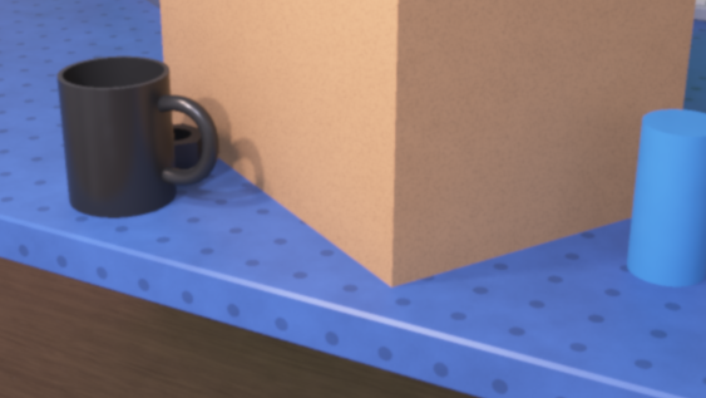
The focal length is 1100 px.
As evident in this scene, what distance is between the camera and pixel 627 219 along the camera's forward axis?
654 millimetres

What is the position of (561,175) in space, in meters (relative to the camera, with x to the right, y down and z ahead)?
(0.114, -0.013, 0.612)

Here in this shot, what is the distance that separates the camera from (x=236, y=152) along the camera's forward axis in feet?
2.330

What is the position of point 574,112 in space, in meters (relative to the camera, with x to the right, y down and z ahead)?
(0.120, -0.047, 0.600)

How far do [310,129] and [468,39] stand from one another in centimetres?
11.5

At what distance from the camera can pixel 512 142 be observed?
584 millimetres

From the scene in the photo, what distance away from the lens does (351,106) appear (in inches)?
22.45

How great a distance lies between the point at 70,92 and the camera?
62.3cm

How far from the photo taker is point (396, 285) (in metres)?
0.576

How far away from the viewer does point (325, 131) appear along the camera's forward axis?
1.970 ft

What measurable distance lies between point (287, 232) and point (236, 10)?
0.143 metres

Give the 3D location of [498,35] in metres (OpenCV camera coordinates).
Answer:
(0.073, -0.082, 0.553)

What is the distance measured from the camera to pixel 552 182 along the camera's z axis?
0.610 metres

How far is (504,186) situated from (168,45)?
298 mm

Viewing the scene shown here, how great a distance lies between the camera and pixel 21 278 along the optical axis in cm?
225.6
